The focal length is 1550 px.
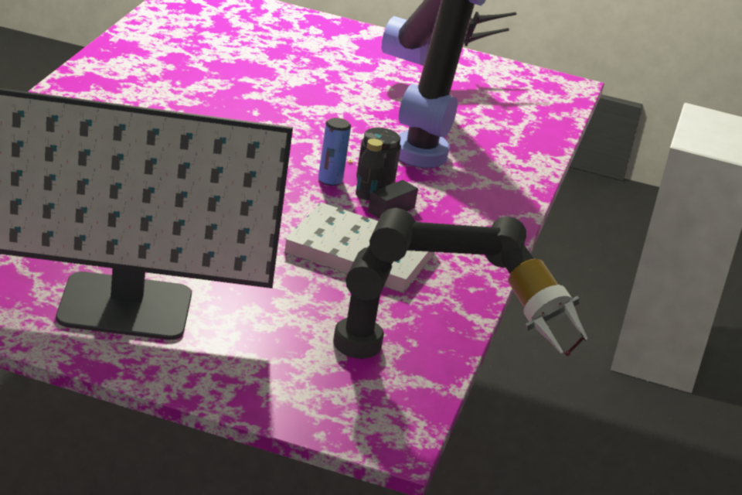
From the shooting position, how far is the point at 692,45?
17.118ft

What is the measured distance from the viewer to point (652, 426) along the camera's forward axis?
4.239 m

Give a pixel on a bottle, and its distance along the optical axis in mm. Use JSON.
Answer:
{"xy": [370, 169], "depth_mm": 3128}

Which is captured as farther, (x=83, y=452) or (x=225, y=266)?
(x=83, y=452)

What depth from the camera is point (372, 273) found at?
2.589 metres

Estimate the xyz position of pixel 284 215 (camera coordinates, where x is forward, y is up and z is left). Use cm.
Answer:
(306.3, 6.3, 17.2)

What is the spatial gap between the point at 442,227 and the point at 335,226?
41.2 centimetres

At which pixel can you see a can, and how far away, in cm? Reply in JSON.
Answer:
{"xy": [334, 151], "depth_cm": 315.0}

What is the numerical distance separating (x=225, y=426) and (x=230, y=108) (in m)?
1.134

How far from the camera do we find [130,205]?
2.600 m

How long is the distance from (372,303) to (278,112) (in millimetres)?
929

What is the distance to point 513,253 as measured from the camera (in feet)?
8.833

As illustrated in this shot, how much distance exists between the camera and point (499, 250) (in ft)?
8.864

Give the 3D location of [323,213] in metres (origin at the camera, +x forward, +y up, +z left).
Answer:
(3.028, 0.066, 0.093)

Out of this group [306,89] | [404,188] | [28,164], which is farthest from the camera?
[306,89]

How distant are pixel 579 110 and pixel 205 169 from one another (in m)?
1.378

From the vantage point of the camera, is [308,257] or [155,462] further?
[155,462]

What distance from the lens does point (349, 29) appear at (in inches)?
154.02

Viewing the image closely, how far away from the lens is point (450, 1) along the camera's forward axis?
10.577ft
